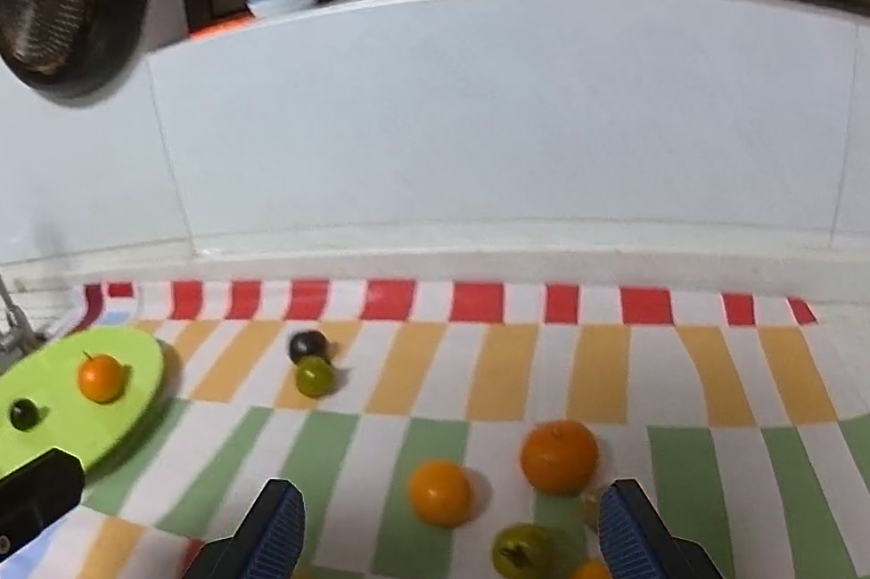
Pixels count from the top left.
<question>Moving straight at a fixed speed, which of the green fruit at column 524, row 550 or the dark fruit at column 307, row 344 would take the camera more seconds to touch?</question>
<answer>the dark fruit</answer>
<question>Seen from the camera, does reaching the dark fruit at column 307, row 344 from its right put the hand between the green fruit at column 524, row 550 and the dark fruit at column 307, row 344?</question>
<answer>yes</answer>
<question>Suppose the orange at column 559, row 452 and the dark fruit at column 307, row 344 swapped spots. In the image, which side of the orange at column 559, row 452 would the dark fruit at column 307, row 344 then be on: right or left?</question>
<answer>right</answer>
